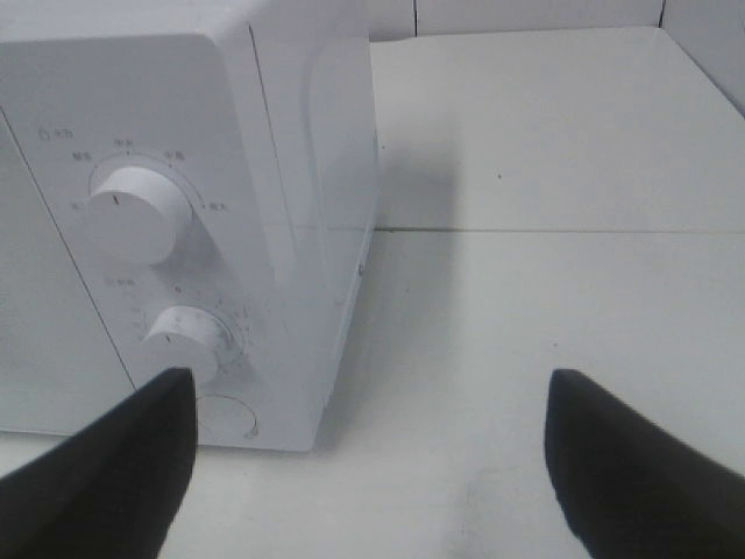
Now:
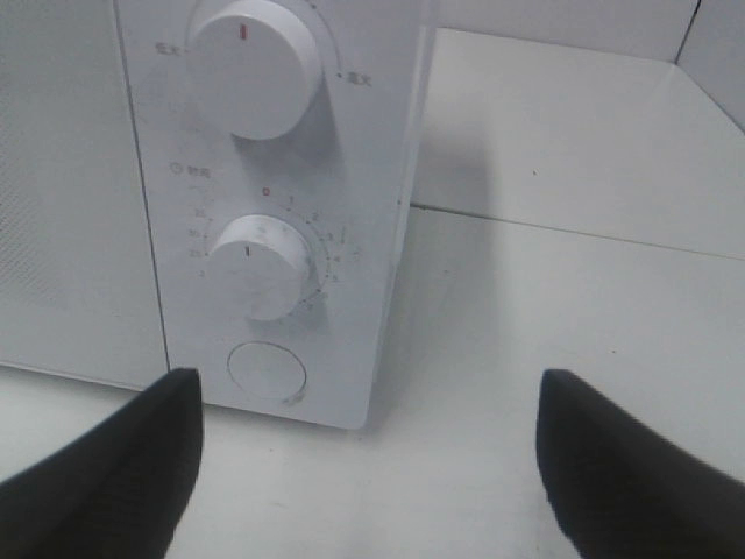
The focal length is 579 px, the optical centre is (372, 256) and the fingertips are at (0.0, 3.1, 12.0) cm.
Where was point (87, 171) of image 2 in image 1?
[49, 290]
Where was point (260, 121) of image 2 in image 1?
[144, 253]
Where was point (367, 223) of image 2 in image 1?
[260, 299]
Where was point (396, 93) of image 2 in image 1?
[249, 210]
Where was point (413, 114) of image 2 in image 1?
[273, 218]
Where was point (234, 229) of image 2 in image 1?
[159, 321]
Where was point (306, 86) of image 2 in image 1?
[171, 226]
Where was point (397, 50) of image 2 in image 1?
[239, 183]
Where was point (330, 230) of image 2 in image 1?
[234, 309]
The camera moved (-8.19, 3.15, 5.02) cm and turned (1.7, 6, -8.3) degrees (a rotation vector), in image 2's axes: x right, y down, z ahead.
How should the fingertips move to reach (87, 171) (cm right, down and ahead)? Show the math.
Same point in image 1: (49, 290)
Lens distortion: small
Corrected for the turn = (49, 290) rotated by (-1.7, -6, 8.3) degrees = (-39, 255)
Disparity in x = -39 - 87 = -126 px
Pixels from centre = -39 - 372 = -411 px
Depth = (focal length * move right - pixels from centre * move ahead) / disparity = (579 * (-8.19) - (-411) * 5.02) / (-126) = (-4742.01 - (-2063.22)) / (-126) = -2678.79 / (-126) = 21.3 cm
Right of the camera ~ -10.3 cm
Down from the camera ~ -3.1 cm
Offset = (right, down, depth) - fingertips = (-10.3, -3.1, 21.3) - (0.0, 3.1, 12.0) = (-10.3, -6.2, 9.3) cm
Would closing now pinch that exact spot? no
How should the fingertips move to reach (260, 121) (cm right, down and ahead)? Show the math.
Same point in image 1: (144, 253)
Lens distortion: small
Corrected for the turn = (144, 253) rotated by (-1.7, -6, 8.3) degrees = (73, 231)
Disparity in x = 73 - 260 = -187 px
Pixels from centre = 73 - 372 = -299 px
Depth = (focal length * move right - pixels from centre * move ahead) / disparity = (579 * (-8.19) - (-299) * 5.02) / (-187) = (-4742.01 - (-1500.98)) / (-187) = -3241.03 / (-187) = 17.3 cm
Right of the camera = (x - centre x) * depth / focal length = (260 - 372) * 17.3 / 579 = -3.3 cm
Down from the camera = (y - centre y) * depth / focal length = (121 - 256) * 17.3 / 579 = -4.0 cm
Offset = (right, down, depth) - fingertips = (-3.3, -4.0, 17.3) - (0.0, 3.1, 12.0) = (-3.3, -7.1, 5.3) cm
Would closing now pinch that exact spot? no
